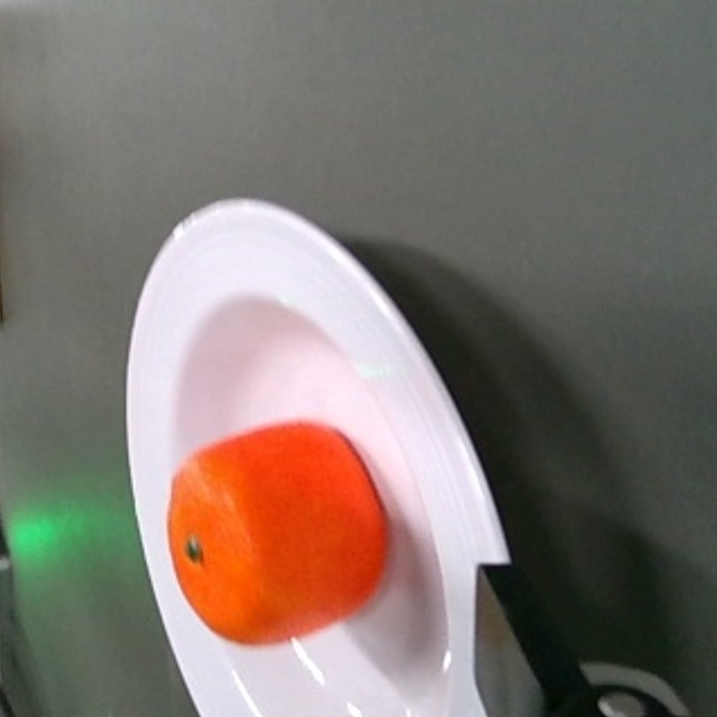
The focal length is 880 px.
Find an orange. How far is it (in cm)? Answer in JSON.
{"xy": [276, 512], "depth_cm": 24.9}
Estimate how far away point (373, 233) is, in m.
0.262
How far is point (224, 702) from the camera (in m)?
0.326
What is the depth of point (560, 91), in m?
0.198
